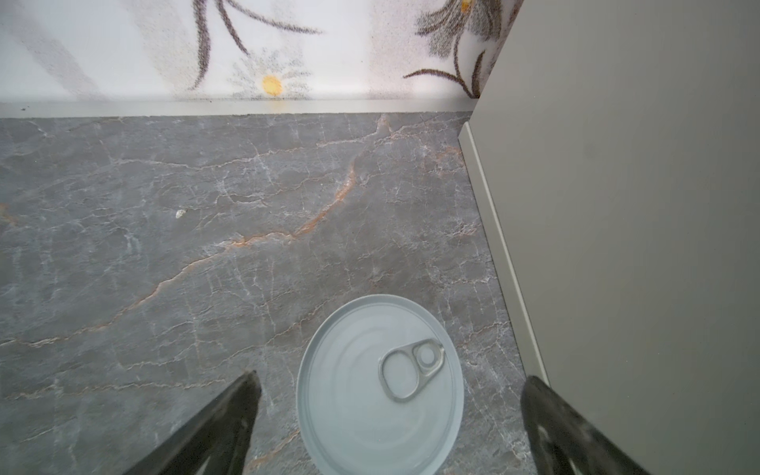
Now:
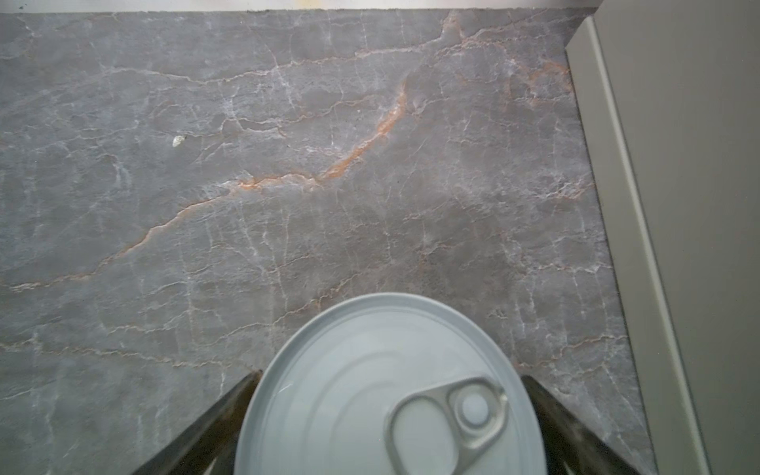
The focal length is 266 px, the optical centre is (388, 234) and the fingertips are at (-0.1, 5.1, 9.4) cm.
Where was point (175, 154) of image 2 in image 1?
[178, 224]
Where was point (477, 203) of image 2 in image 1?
[408, 243]
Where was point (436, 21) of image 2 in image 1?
[373, 121]
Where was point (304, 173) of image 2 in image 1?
[283, 231]
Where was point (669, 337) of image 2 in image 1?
[526, 315]
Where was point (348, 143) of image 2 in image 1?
[315, 207]
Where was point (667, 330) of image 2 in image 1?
[523, 308]
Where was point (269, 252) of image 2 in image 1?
[259, 291]
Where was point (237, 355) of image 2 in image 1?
[237, 372]
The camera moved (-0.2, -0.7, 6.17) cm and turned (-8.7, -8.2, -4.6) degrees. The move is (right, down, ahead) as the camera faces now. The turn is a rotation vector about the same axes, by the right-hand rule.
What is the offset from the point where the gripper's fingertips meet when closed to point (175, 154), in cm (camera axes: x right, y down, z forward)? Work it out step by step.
Match in image 1: (178, 224)
Lens distortion: small
Without the rotation = (178, 224) rotated by (8.7, 8.2, 4.6) degrees = (233, 172)
Disparity in x = 233 - 175 = 58 px
Pixels from centre = 233 - 388 = -155 px
Depth = (focal length × move right - pixels from centre × move ahead) / disparity = (266 × (-0.2) - (-155) × 6.17) / 58 = (-53.2 - (-956.35)) / 58 = 903.15 / 58 = 15.6 cm
Right of the camera ≈ -12.6 cm
Down from the camera ≈ -4.4 cm
From the fingertips = (right, down, depth) - fingertips = (-12.6, -4.4, 15.6) - (-0.1, 5.1, 9.4) = (-12.5, -9.5, 6.2) cm
Is that point where the fingertips would close? no
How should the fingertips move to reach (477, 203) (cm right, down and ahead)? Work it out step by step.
Match in image 1: (408, 243)
Lens distortion: small
Without the rotation = (408, 243) rotated by (8.7, 8.2, 4.6) degrees = (448, 205)
Disparity in x = 448 - 477 = -29 px
Pixels from centre = 448 - 388 = 60 px
Depth = (focal length × move right - pixels from centre × move ahead) / disparity = (266 × (-0.2) - 60 × 6.17) / (-29) = (-53.2 - 370.2) / (-29) = -423.4 / (-29) = 14.6 cm
Right of the camera = (x - centre x) × depth / focal length = (477 - 388) × 14.6 / 266 = 4.9 cm
Down from the camera = (y - centre y) × depth / focal length = (203 - 234) × 14.6 / 266 = -1.7 cm
From the fingertips = (right, down, depth) - fingertips = (4.9, -1.7, 14.6) - (-0.1, 5.1, 9.4) = (5.0, -6.8, 5.2) cm
Is that point where the fingertips would close? no
